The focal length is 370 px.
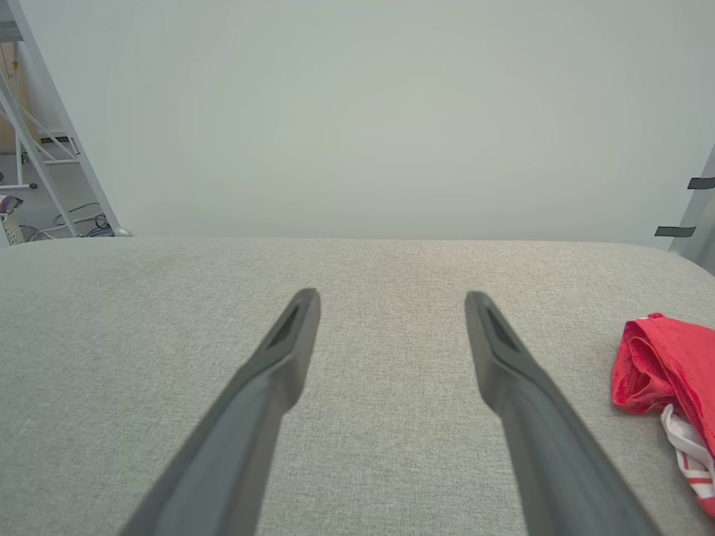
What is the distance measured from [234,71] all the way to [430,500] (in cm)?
67.8

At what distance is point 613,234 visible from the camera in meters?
0.652

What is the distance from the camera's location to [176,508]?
56mm

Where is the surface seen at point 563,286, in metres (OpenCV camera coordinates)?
(0.226, 0.020, 0.389)

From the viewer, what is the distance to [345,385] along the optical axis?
0.297 m

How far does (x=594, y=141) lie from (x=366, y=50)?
0.395m

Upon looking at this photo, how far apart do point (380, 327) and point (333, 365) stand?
0.199 ft

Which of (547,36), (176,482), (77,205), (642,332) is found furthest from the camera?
(77,205)

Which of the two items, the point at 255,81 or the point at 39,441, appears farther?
the point at 255,81

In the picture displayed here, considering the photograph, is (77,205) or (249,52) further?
(77,205)

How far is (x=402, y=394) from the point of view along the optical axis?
0.286 meters

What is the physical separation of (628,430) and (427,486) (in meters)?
0.150

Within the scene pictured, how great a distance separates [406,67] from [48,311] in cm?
57.7

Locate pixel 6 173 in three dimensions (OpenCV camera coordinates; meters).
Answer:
(-2.192, -0.593, 2.321)

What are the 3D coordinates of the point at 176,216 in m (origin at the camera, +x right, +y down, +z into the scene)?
(-0.405, -0.116, 0.842)

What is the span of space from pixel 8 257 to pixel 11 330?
0.253 metres

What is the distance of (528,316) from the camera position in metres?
0.349

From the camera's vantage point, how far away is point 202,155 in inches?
29.12

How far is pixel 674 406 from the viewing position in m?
0.239

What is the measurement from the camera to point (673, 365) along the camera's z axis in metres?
0.239

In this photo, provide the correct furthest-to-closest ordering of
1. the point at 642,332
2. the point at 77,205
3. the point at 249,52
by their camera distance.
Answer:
the point at 77,205 → the point at 249,52 → the point at 642,332

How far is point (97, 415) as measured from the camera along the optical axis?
29.5 cm

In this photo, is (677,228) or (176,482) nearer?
(176,482)
